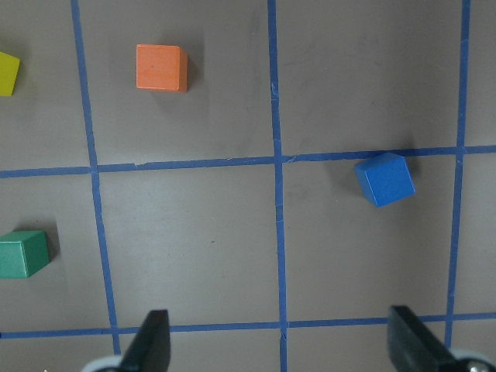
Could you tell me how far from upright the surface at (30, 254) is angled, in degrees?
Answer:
1 degree.
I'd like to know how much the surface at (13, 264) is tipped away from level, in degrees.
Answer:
1 degree.
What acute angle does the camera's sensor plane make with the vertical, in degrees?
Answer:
79 degrees.
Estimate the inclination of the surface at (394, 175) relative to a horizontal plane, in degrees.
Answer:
5 degrees.
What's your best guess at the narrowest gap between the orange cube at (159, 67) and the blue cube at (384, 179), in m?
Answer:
0.227 metres.
